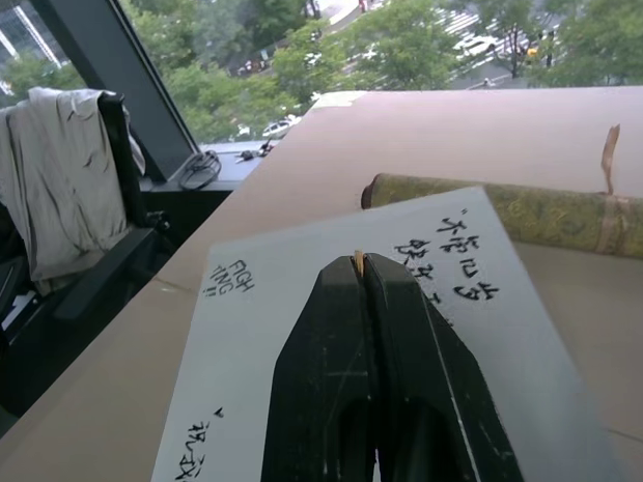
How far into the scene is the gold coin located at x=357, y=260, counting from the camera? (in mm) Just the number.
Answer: 100
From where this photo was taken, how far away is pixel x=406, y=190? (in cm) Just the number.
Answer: 37.2
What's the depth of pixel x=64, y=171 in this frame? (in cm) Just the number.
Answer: 83.5
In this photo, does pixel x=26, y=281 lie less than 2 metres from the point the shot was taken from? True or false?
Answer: true
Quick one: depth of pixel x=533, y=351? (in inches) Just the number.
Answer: 4.0
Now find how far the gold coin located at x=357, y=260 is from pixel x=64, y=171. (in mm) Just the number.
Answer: 925
